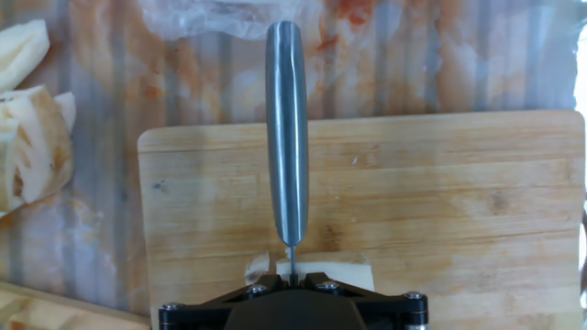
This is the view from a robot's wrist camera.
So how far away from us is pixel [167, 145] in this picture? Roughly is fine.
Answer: 0.30m.
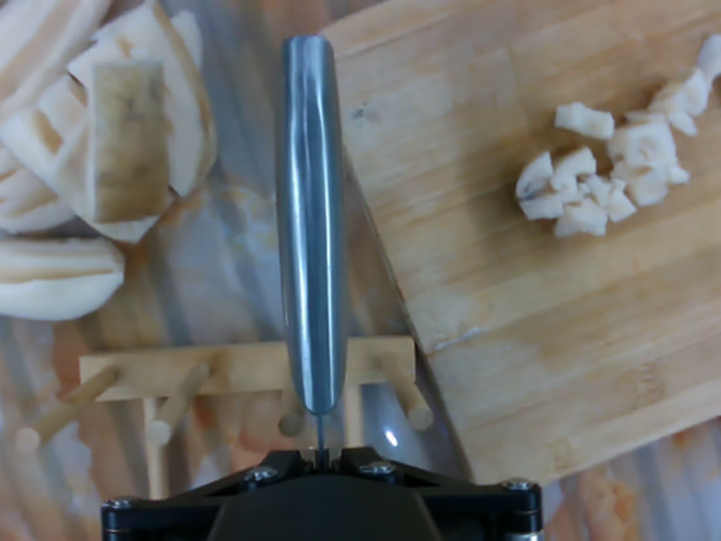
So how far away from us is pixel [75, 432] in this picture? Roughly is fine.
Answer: 0.33m.
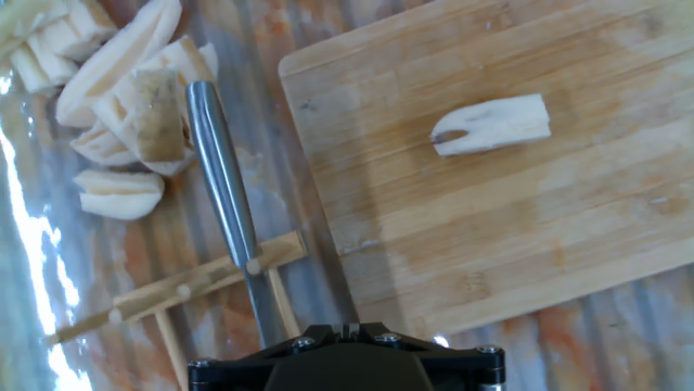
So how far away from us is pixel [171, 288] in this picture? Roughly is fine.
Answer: 0.37m.
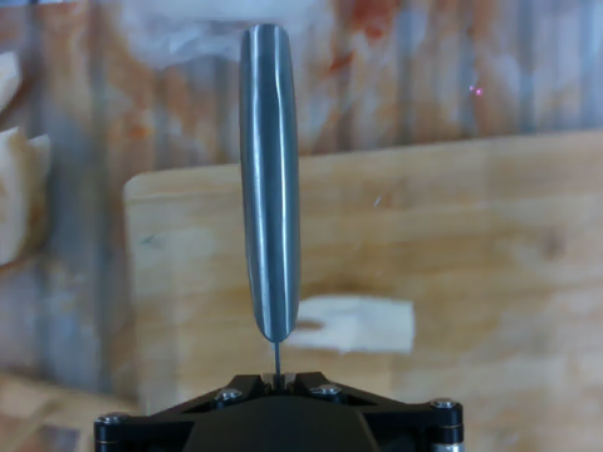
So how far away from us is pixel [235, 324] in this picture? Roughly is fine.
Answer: 0.36m.
